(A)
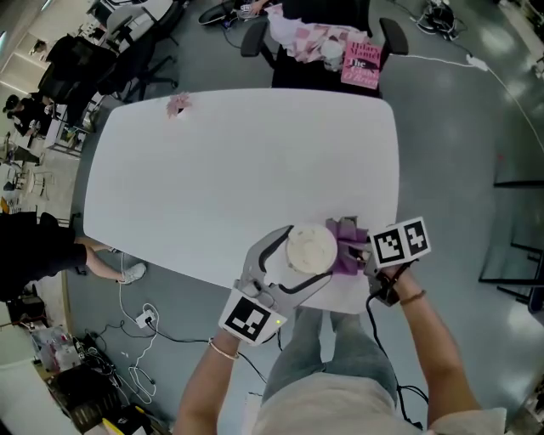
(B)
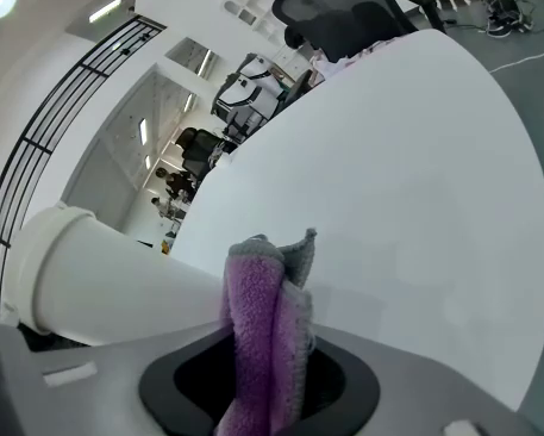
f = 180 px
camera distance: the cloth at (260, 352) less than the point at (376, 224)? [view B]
yes

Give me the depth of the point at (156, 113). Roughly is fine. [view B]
4217 mm

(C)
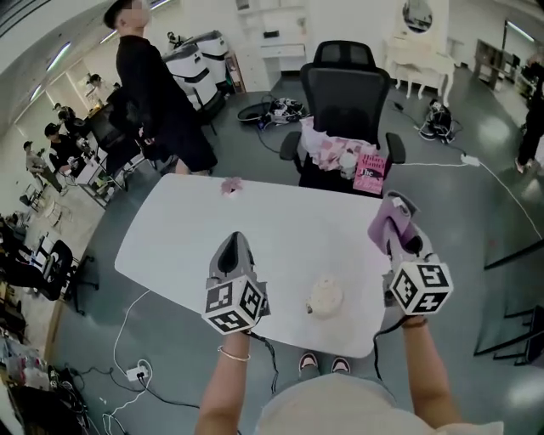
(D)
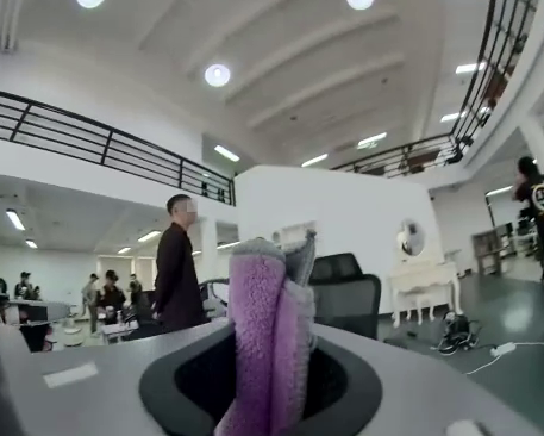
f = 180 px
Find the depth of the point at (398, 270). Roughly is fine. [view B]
97 mm

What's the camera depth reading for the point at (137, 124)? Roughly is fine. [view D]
2999 mm

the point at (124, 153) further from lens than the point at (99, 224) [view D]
no

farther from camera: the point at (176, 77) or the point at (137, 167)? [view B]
the point at (137, 167)

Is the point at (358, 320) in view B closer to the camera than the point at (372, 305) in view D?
yes

